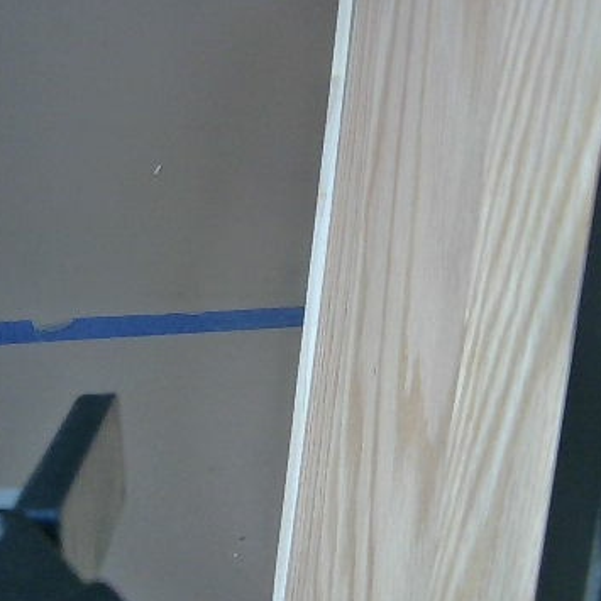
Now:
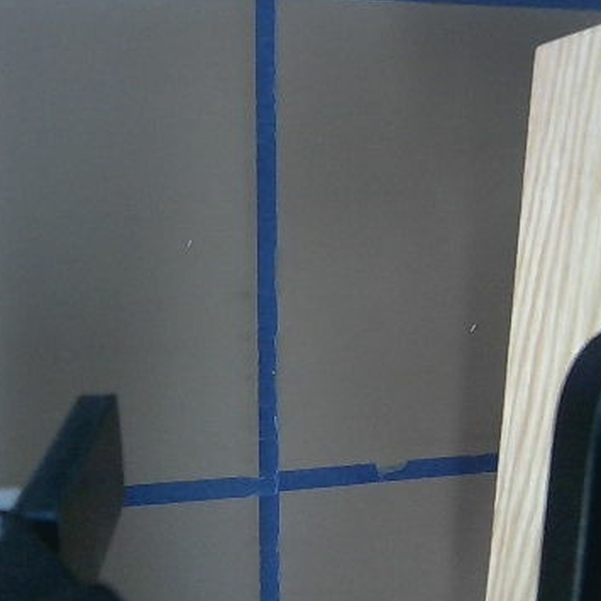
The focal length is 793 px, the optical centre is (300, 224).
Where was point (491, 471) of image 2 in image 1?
[175, 335]
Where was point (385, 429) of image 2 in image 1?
[44, 282]
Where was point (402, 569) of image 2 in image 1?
hidden
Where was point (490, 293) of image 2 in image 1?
[177, 132]
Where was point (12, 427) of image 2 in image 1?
out of view
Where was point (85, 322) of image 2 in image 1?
out of view
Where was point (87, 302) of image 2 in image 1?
out of view
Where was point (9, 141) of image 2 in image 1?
out of view
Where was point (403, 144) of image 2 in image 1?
out of view
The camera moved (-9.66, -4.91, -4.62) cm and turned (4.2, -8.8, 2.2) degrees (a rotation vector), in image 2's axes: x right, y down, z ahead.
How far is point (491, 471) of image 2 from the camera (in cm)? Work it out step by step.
Same point in image 1: (175, 335)
Lens distortion: small
With the camera's turn undone = (175, 335) rotated by (-4.2, 8.8, -2.2) degrees = (302, 396)
Disparity in x = 302 − 491 = -189 px
Pixels from centre = 302 − 300 = 2 px
Depth = (focal length × move right − pixels from centre × move ahead) ÷ disparity = (793 × (-9.66) − 2 × (-4.62)) ÷ (-189) = (-7660.38 − (-9.24)) ÷ (-189) = -7651.14 ÷ (-189) = 40.5 cm
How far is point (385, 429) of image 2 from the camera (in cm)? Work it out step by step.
Same point in image 1: (44, 282)
Lens distortion: small
With the camera's turn undone = (44, 282) rotated by (-4.2, 8.8, -2.2) degrees = (175, 345)
Disparity in x = 175 − 385 = -210 px
Pixels from centre = 175 − 300 = -125 px
Depth = (focal length × move right − pixels from centre × move ahead) ÷ disparity = (793 × (-9.66) − (-125) × (-4.62)) ÷ (-210) = (-7660.38 − 577.5) ÷ (-210) = -8237.88 ÷ (-210) = 39.2 cm
